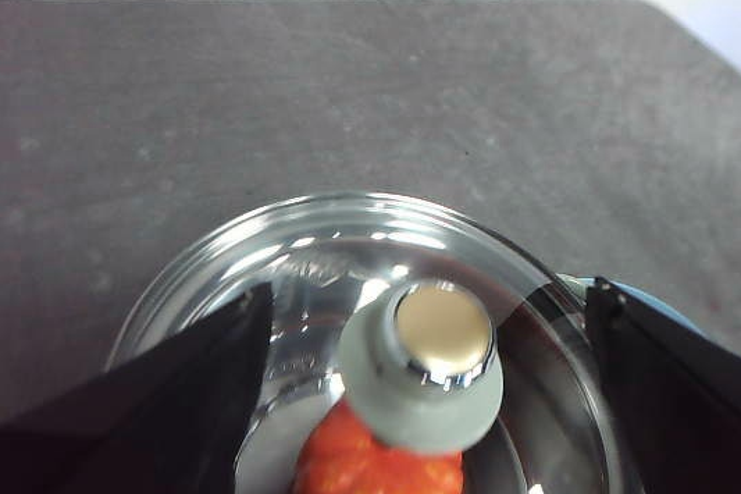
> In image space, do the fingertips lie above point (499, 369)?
yes
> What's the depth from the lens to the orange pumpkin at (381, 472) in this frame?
~0.27 meters
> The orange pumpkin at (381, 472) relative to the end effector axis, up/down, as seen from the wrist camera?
down by 0.14 meters
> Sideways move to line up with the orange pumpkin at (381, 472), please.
left by 0.02 meters
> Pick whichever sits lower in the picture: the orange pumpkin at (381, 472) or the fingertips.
the orange pumpkin at (381, 472)
